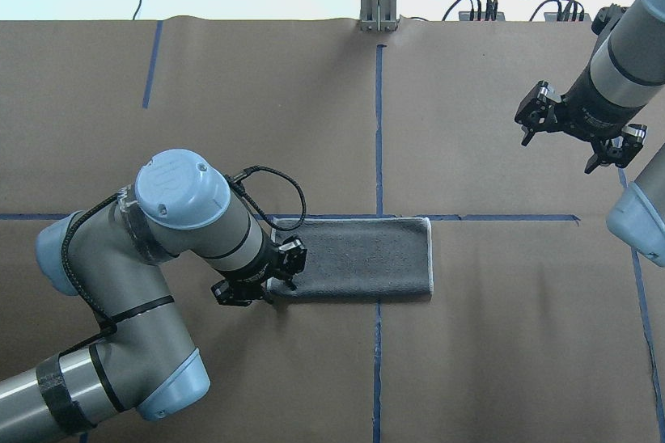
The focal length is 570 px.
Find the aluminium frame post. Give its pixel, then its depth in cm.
(379, 12), 99.1 cm
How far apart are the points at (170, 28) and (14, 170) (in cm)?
36.4
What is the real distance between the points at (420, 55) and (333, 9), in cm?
29.6
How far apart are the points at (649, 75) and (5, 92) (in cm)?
102.0
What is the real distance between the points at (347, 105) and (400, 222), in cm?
24.8
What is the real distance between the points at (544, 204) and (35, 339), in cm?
79.3
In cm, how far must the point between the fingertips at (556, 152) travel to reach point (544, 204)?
15.5
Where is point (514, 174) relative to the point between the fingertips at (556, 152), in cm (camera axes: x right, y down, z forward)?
-2.0, -0.4, 17.1
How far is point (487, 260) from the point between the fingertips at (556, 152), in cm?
19.7
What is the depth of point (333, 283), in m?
0.841
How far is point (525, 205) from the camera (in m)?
0.904
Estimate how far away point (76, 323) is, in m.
0.828
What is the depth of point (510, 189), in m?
0.920
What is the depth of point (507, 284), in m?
0.857
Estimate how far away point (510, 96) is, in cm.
98.1
